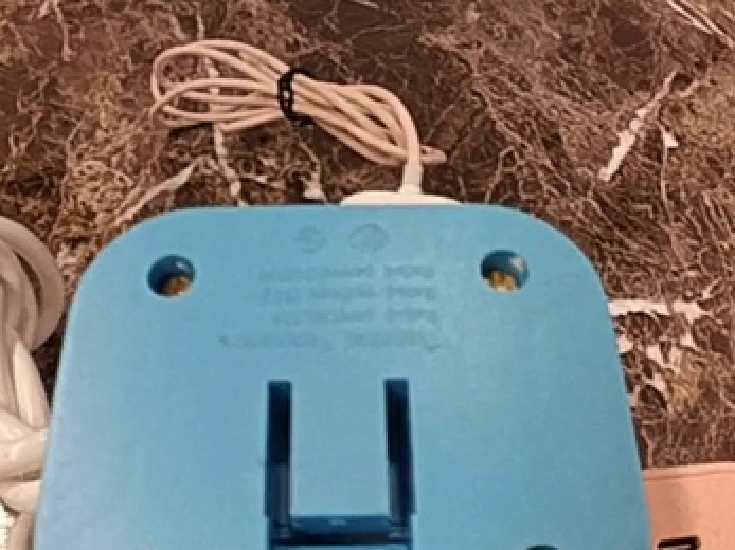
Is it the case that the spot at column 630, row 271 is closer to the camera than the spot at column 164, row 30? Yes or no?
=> yes
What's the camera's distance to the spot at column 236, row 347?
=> ~0.079 m
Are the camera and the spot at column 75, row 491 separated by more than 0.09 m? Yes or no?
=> no
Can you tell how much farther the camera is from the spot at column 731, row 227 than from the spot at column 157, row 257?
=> ~0.155 m
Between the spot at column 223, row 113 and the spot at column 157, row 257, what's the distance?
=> ~0.177 m
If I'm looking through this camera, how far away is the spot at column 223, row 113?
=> ~0.251 m
